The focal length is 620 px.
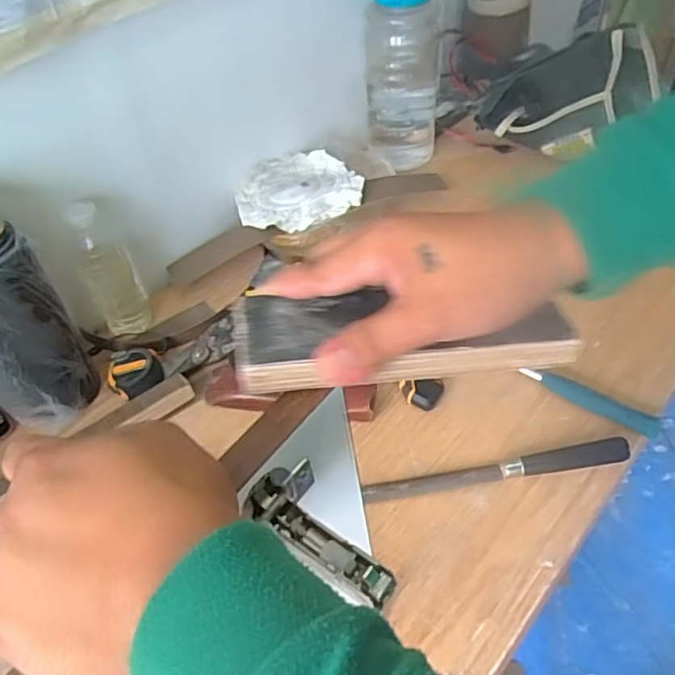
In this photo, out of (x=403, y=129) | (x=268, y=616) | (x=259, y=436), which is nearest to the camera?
(x=268, y=616)

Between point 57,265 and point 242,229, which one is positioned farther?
point 242,229

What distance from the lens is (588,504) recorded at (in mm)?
611

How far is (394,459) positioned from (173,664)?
1.579 ft

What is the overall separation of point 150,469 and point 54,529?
0.04 metres

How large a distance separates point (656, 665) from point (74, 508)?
1150 millimetres

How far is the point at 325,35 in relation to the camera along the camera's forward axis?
0.92 m

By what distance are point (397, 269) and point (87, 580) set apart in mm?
182

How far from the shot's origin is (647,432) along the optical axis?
2.143ft

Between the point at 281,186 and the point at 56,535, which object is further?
the point at 281,186

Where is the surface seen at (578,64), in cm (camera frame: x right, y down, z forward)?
(34.8, -39.4, 88.9)

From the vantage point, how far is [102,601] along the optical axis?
218mm

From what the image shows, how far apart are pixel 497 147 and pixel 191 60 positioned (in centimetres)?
51.6

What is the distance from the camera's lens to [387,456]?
659 mm

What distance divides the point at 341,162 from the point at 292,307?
64.1 cm

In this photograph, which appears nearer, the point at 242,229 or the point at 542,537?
the point at 542,537

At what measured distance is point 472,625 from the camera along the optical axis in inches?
21.31

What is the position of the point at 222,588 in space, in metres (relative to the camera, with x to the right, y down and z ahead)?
(-0.037, 0.080, 0.197)

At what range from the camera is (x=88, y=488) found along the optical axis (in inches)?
9.16

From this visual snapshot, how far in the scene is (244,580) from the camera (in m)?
0.20

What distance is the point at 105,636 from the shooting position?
8.53 inches

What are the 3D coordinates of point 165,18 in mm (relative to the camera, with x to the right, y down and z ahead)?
(-191, -355, 686)

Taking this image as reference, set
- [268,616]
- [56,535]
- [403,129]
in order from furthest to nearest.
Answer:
[403,129] > [56,535] > [268,616]
